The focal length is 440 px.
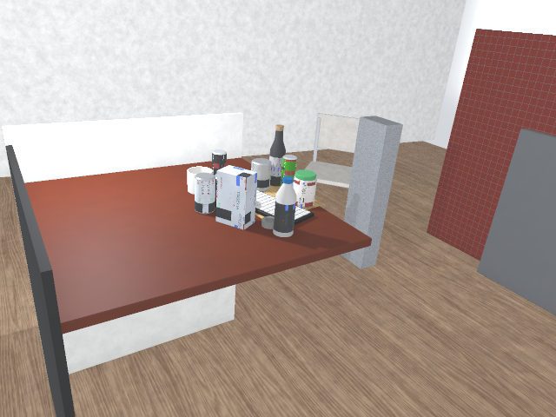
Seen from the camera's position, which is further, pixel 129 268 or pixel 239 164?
pixel 239 164

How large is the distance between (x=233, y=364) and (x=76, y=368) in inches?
27.72

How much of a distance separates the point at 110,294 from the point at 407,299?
6.865 ft

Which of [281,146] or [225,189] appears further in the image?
[281,146]

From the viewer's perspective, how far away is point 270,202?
4.925 feet

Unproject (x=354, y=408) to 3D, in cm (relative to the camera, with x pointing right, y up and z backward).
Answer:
(33.1, -87.1, -190.5)

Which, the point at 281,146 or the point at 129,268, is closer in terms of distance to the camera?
the point at 129,268

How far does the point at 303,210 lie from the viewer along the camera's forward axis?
146.3 cm

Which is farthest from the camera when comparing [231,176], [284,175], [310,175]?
[284,175]

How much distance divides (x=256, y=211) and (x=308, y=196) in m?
0.191

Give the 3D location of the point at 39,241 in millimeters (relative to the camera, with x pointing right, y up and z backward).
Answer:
(-503, -71, -924)

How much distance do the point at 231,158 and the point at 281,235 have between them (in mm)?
768

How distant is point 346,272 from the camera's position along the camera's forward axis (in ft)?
9.576

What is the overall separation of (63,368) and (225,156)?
892mm

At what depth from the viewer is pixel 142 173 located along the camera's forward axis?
171.3 centimetres

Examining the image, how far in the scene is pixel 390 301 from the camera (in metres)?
2.651

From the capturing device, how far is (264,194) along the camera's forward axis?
1568 millimetres

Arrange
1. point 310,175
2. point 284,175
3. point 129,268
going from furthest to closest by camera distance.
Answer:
point 284,175 → point 310,175 → point 129,268

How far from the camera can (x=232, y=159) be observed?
77.01 inches

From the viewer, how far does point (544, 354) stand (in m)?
2.321

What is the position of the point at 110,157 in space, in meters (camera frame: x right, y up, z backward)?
(-0.644, 0.196, -1.687)

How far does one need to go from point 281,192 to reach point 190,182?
1.404ft

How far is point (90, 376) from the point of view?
195.4 centimetres
